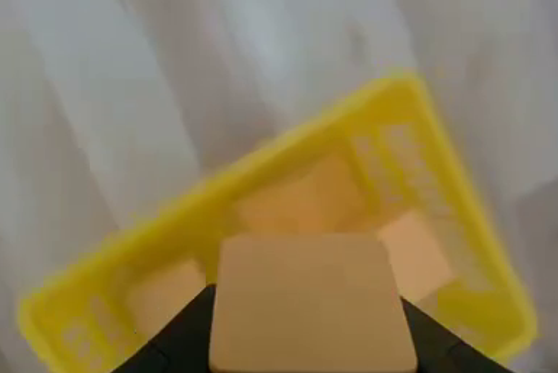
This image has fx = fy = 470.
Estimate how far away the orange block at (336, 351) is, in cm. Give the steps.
Physical span ≈ 3.1 cm
Endpoints: (209, 355), (415, 349)
Apparent span = √((415 - 209)² + (355 - 349)²) = 206 px
Distance = focal length × physical span / apparent span = 470 × 3.1 / 206 = 7.1 cm
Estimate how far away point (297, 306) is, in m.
0.07
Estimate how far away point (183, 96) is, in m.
0.20
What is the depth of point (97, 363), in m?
0.16
